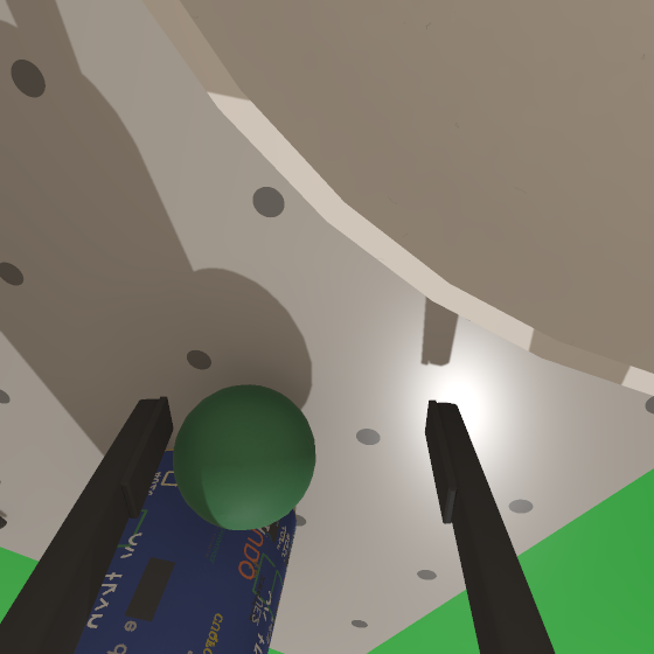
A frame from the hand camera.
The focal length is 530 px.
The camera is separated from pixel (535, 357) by 13.8 centimetres.
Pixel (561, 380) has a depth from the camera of 14.1 centimetres.
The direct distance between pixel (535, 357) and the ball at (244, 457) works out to 7.9 centimetres.
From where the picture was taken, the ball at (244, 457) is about 13.0 centimetres away.
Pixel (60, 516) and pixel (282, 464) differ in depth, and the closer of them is pixel (282, 464).
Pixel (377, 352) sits 14.5 centimetres from the camera.
